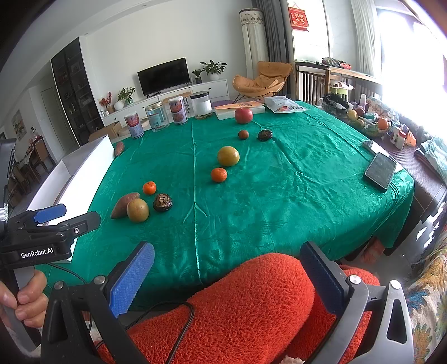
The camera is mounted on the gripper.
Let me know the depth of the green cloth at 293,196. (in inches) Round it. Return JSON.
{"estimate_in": 13}

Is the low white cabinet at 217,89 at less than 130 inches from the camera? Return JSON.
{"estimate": true}

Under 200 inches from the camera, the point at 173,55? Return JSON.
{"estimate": true}

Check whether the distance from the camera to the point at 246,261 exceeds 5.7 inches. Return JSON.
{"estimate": true}

